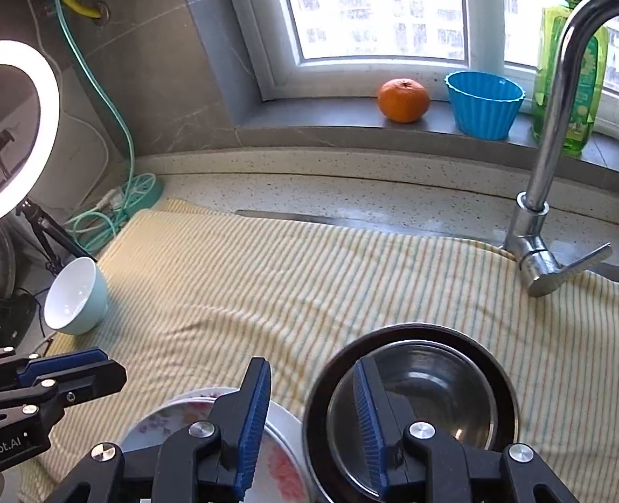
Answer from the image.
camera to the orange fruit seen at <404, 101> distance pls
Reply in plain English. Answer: Measured from the camera, the orange fruit seen at <404, 101> is 406 millimeters away.
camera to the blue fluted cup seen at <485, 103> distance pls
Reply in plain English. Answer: Measured from the camera, the blue fluted cup seen at <485, 103> is 340 millimeters away.
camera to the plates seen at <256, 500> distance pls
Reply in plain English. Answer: Measured from the camera, the plates seen at <256, 500> is 199 millimeters away.
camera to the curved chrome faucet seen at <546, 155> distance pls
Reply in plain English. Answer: Measured from the camera, the curved chrome faucet seen at <546, 155> is 228 millimeters away.
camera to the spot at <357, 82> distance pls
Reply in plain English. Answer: Measured from the camera, the spot at <357, 82> is 508 millimeters away.
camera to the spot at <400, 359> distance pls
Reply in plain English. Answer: Measured from the camera, the spot at <400, 359> is 214 millimeters away.
